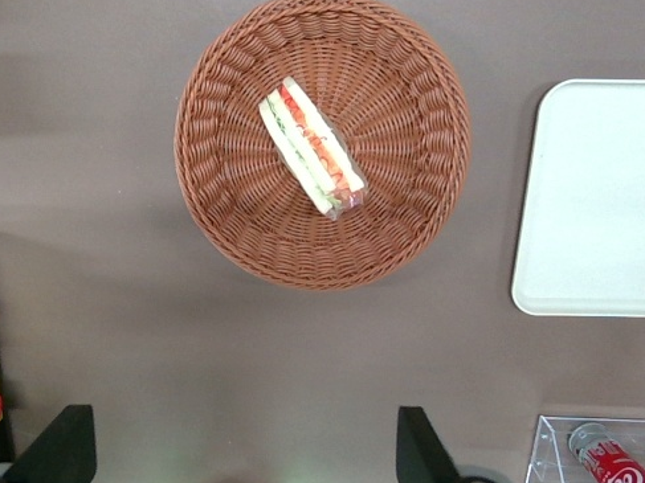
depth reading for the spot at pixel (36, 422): 65.8 cm.
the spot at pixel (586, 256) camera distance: 61.0 cm.
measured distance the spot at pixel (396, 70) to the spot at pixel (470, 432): 46.2 cm.
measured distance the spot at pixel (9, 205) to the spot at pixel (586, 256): 67.0 cm.
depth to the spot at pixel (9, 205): 57.3 cm.
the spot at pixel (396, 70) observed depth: 53.3 cm.
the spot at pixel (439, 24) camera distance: 53.4 cm.
